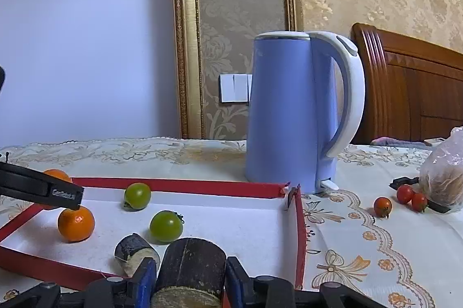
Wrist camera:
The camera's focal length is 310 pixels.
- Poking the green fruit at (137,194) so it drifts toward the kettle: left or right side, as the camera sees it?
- Left
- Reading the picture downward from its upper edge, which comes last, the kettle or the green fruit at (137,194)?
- The green fruit
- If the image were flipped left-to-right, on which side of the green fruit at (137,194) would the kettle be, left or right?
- Left
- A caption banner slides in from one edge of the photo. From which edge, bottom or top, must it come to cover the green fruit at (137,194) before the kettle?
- Bottom
